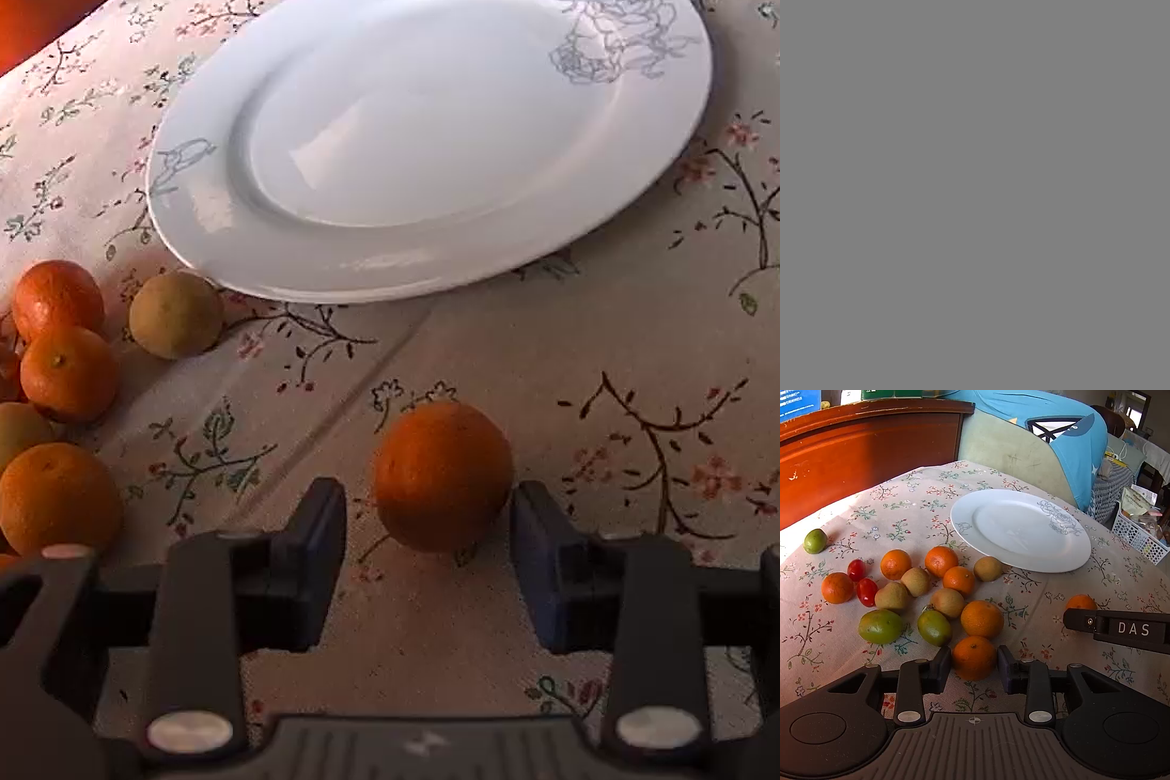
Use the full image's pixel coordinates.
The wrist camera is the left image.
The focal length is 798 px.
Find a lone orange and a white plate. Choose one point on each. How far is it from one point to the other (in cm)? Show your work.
Lone orange: pixel (441, 474), depth ≈ 14.1 cm
White plate: pixel (434, 118), depth ≈ 27.0 cm
Difference across the image ≈ 9.6 cm
Depth difference = 27.0 - 14.1 = 12.9 cm
Straight-line distance = sqrt(difference across the image^2 + depth difference^2) = sqrt(9.6^2 + 12.9^2) = 16.1 cm
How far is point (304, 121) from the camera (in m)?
0.288
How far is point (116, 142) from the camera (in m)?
0.330
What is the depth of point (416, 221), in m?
0.237
